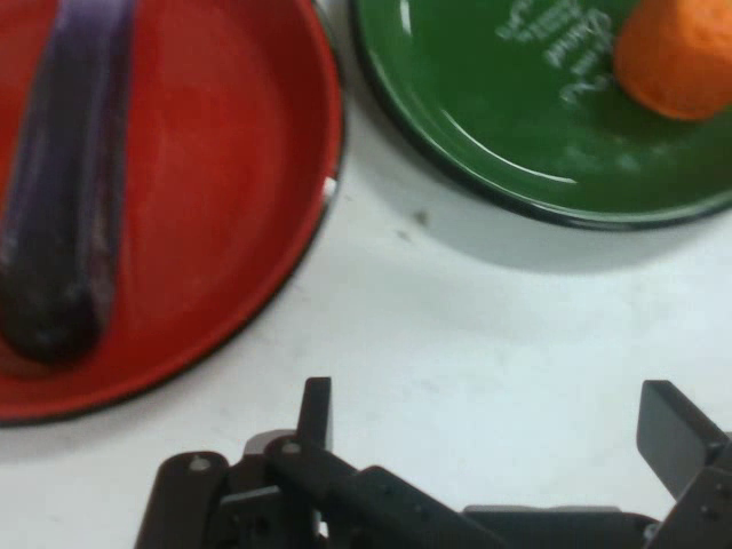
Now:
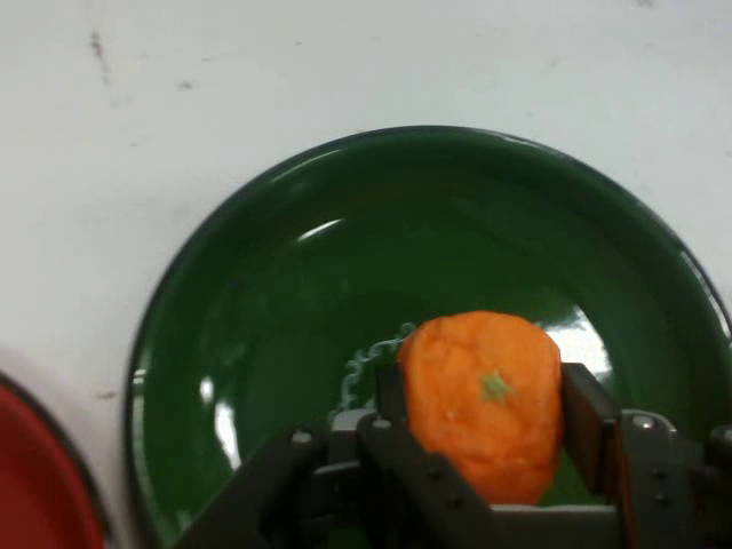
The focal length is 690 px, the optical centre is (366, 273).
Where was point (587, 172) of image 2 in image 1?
out of view
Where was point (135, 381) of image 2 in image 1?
out of view
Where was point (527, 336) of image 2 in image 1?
out of view
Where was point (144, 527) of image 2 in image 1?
[361, 54]
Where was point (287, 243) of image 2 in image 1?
out of view
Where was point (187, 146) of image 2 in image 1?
out of view
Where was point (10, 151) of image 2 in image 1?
out of view
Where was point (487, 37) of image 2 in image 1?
out of view
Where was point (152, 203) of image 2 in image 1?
out of view
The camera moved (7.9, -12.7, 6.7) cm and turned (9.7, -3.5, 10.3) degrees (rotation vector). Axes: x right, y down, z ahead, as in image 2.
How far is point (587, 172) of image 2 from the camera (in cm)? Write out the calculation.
Match in image 1: out of view, so can't triangulate
Estimated depth ≈ 27.9 cm
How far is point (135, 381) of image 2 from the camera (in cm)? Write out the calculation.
Match in image 1: out of view, so can't triangulate
Estimated depth ≈ 25.6 cm
